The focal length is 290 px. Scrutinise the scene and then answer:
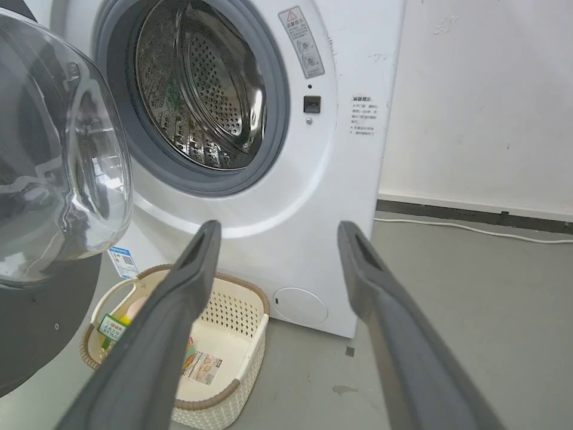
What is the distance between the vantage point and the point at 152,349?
6.2cm

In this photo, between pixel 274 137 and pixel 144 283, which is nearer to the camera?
pixel 274 137

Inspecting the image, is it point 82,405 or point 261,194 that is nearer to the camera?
point 82,405

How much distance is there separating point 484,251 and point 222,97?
0.854 m

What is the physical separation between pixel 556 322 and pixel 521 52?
0.617 m

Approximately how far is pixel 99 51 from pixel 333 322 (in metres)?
0.627

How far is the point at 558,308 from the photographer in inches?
26.32

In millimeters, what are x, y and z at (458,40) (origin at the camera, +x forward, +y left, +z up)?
(708, -415, 421)

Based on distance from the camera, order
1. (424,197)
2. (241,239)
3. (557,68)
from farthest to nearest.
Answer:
(424,197) → (557,68) → (241,239)

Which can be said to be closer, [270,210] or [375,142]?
[375,142]

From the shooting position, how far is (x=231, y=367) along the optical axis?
0.572 meters

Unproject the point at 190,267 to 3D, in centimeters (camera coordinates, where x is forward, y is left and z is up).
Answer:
(8.5, 2.8, -1.6)

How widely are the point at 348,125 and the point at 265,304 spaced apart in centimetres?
33.0

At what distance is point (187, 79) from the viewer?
0.800m

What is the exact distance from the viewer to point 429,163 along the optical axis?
88.4 cm

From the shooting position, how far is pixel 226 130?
0.848 meters

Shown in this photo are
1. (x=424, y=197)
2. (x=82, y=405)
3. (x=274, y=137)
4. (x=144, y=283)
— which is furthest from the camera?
(x=424, y=197)

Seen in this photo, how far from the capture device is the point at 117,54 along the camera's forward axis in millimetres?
453

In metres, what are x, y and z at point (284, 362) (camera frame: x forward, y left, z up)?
(0.590, 0.006, -0.297)

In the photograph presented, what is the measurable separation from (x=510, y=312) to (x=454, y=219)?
348mm

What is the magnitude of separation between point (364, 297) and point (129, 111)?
568 mm

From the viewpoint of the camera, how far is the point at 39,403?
1.709 ft

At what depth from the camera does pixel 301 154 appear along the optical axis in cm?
42.7
